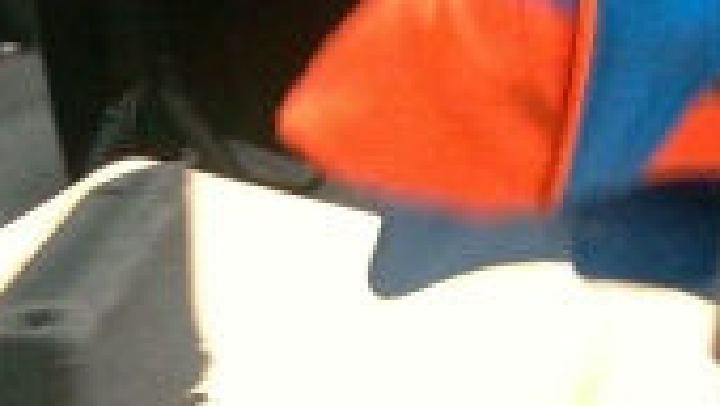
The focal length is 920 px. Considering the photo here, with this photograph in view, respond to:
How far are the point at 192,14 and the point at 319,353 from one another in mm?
1321

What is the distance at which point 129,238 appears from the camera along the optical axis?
0.283 feet

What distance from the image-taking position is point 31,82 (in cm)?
252.2

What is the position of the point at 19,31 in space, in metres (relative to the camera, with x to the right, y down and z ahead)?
(-0.976, -0.492, 2.650)

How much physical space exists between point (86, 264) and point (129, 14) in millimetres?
1558

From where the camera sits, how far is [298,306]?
579mm

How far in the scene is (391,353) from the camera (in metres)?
0.54

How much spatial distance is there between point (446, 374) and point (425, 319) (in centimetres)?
5.3

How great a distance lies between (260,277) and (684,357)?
0.880ft

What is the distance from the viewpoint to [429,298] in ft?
1.91

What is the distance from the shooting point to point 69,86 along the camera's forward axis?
1657 millimetres

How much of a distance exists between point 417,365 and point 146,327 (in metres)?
0.45

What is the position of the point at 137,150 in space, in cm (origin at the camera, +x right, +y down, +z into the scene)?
(-41.1, -9.8, 171.4)

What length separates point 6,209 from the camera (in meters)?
1.91

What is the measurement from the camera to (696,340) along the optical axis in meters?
0.54

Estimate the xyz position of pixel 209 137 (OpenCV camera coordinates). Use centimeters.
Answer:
(-27.1, -11.9, 167.3)

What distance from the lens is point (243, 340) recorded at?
1.799 feet

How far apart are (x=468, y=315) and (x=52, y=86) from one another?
126.8 cm
